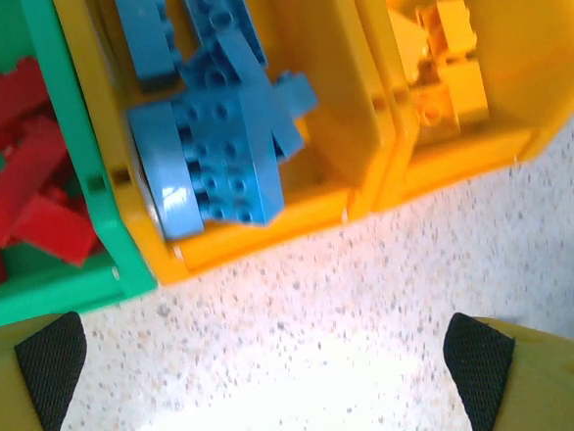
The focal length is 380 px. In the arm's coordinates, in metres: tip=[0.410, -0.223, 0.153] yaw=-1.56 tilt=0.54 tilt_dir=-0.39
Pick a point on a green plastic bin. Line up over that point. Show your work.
Green plastic bin: at (0, 5)
Where the gripper would land: (220, 266)
Error right in the image ≈ -0.116 m
Error up in the image ≈ 0.138 m
Image right, in the arm's axes = (cos(yaw), sin(yaw)) = (cos(-1.56), sin(-1.56)) = (0.011, -1.000)
Image up, in the arm's axes = (-sin(yaw), cos(yaw)) = (1.000, 0.011)
Move = error right × image right + error up × image up = -0.116 × (0.011, -1.000) + 0.138 × (1.000, 0.011) = (0.137, 0.118) m
Target = tip + move = (0.410, -0.223) + (0.137, 0.118) = (0.547, -0.105) m
Distance to move = √(0.137² + 0.118²) = 0.181 m
Already lined up (within 0.02 m)? 0.181 ≥ 0.02, so no
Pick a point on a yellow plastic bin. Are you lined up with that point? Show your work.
Yellow plastic bin: at (305, 14)
Where the gripper would land: (220, 266)
Error right in the image ≈ 0.041 m
Error up in the image ≈ 0.130 m
Image right, in the arm's axes = (cos(yaw), sin(yaw)) = (cos(-1.56), sin(-1.56)) = (0.011, -1.000)
Image up, in the arm's axes = (-sin(yaw), cos(yaw)) = (1.000, 0.011)
Move = error right × image right + error up × image up = 0.041 × (0.011, -1.000) + 0.130 × (1.000, 0.011) = (0.130, -0.040) m
Target = tip + move = (0.410, -0.223) + (0.130, -0.040) = (0.540, -0.263) m
Distance to move = √(0.130² + (-0.040)²) = 0.136 m
Lined up (within 0.02 m)? 0.136 ≥ 0.02, so no
